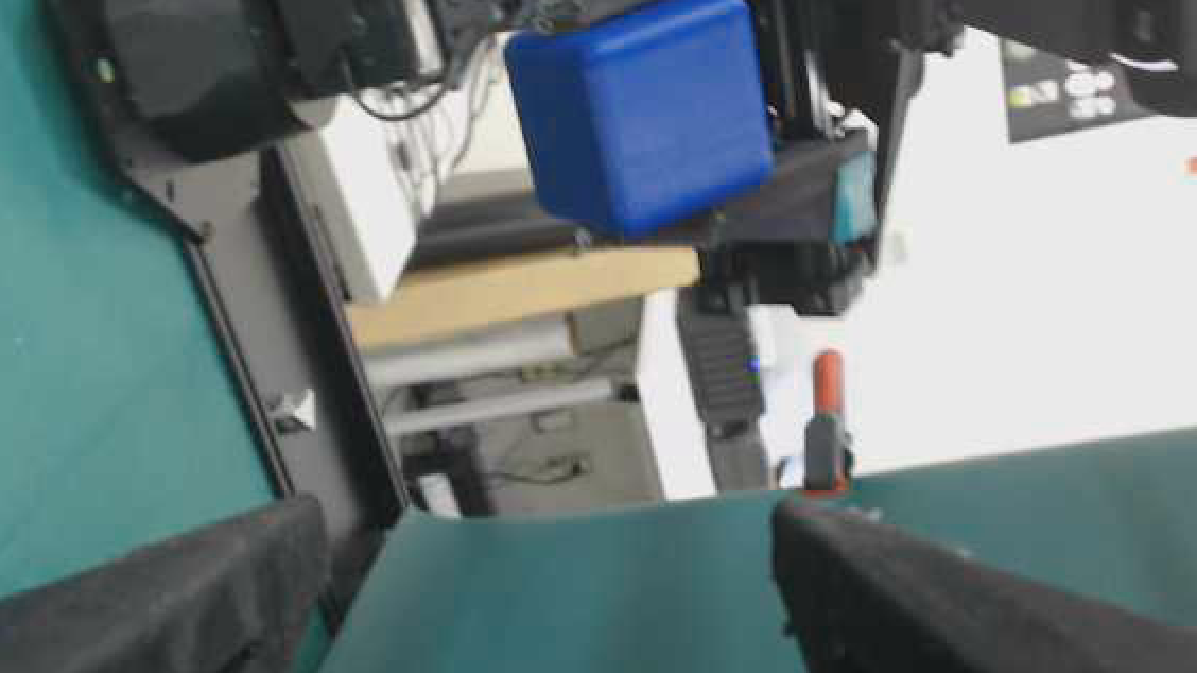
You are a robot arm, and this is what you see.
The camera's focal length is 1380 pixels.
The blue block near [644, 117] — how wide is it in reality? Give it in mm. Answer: Somewhere near 50 mm.
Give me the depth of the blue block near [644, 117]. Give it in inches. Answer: 10.5 in.
